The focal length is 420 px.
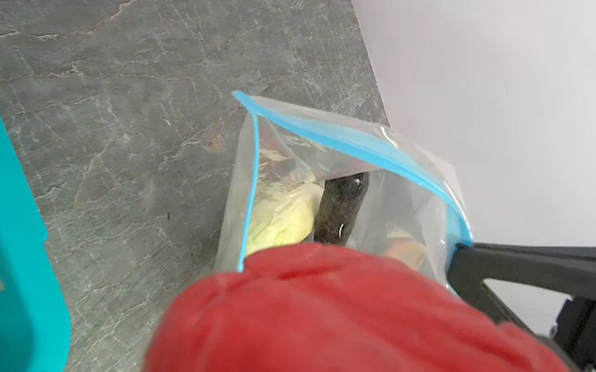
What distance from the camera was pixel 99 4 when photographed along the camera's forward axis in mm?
353

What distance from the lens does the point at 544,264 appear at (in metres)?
0.162

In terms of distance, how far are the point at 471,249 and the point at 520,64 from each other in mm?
462

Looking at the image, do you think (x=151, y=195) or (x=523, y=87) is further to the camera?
(x=523, y=87)

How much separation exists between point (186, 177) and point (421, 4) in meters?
0.430

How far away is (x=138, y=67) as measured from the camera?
0.368 metres

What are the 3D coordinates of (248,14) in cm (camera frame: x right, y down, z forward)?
(-5.3, -18.1, 46.3)

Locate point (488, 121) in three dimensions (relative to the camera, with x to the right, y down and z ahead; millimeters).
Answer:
(280, -88, 582)

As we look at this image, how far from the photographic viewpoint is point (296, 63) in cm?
50.5

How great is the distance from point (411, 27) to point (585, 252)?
512mm

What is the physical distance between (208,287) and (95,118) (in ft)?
0.974

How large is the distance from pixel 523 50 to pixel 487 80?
6.1cm

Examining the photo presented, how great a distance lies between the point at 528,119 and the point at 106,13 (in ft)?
1.700

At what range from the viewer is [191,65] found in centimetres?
40.4

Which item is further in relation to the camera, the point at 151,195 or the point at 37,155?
the point at 151,195

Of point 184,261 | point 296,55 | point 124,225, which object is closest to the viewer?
point 124,225

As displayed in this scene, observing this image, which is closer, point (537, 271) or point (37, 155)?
point (537, 271)

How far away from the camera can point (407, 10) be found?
60.9 centimetres

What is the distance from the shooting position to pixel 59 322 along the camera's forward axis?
215 mm

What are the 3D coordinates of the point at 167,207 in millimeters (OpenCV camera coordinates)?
(-104, 14, 370)

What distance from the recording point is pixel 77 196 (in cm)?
32.6

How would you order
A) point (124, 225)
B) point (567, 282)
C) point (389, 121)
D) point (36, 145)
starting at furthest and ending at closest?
point (389, 121) → point (124, 225) → point (36, 145) → point (567, 282)

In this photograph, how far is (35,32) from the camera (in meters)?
0.320
